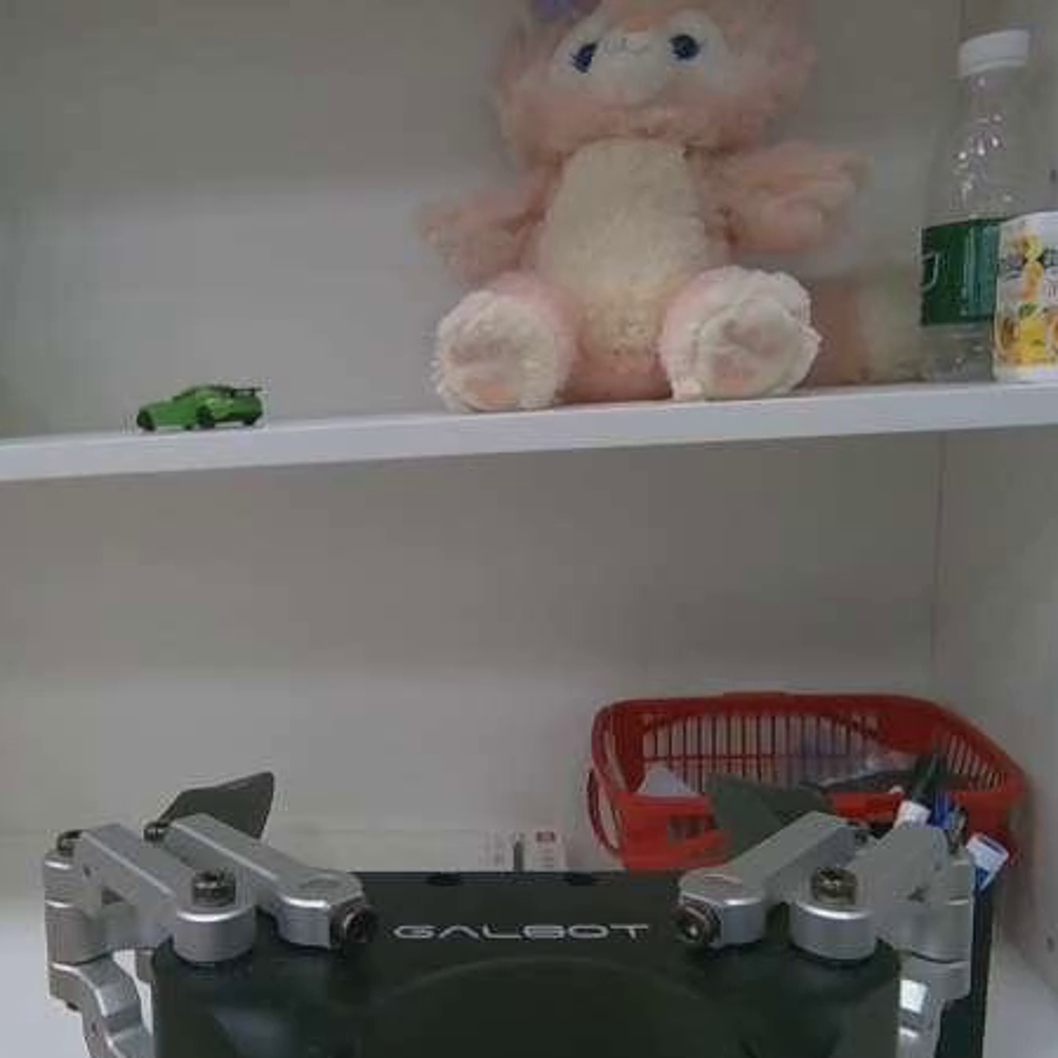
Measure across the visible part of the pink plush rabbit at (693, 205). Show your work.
Physical size ≈ 21.7 cm
Edge pixels: (465, 205), (844, 205)
Size in the image = 844 − 465 = 379 px
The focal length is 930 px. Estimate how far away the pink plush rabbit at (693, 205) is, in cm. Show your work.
Distance from the camera = focal length × physical size / size in the image = 930 × 21.7 / 379 = 53.2 cm
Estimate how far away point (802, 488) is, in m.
0.67
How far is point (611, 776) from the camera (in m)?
0.58
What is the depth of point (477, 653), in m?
0.73
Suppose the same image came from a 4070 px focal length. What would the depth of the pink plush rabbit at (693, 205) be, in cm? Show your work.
Distance from the camera = focal length × physical size / size in the image = 4070 × 21.7 / 379 = 233.0 cm
